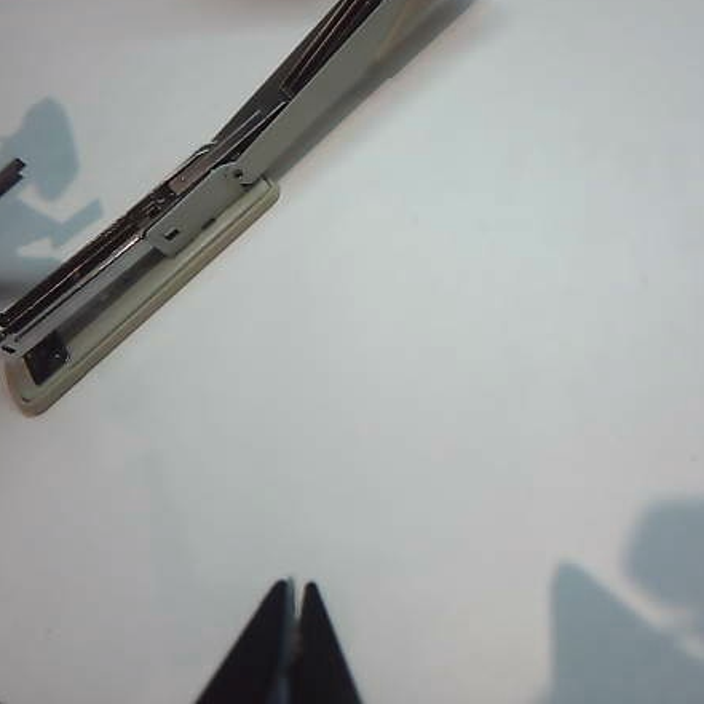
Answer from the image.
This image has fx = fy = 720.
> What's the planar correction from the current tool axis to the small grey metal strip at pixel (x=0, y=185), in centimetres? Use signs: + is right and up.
(-17.4, -5.0)
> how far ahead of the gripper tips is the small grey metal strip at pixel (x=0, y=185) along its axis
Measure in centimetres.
27.2
